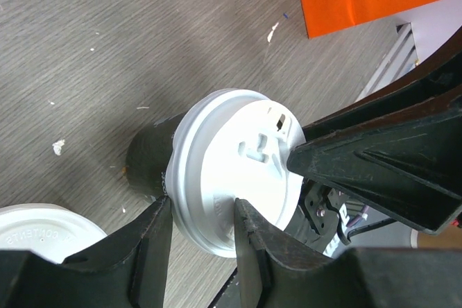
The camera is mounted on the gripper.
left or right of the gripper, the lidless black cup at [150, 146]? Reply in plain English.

With the gripper as reference, the lidless black cup at [150, 146] sits to the left.

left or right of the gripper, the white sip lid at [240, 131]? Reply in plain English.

With the gripper as reference, the white sip lid at [240, 131] sits to the right.

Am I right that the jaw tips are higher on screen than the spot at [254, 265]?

Yes.

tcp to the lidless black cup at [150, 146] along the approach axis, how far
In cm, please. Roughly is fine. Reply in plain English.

Ignoring sideways offset, the lidless black cup at [150, 146] is ahead of the fingertips along the approach axis by 5 centimeters.

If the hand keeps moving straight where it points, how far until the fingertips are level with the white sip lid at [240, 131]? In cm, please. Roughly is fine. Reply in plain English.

The forward offset of the white sip lid at [240, 131] from the gripper's fingertips along the gripper's pointing direction is 2 centimeters.

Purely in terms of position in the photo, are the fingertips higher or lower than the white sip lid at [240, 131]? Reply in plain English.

In the photo, the fingertips appear lower than the white sip lid at [240, 131].

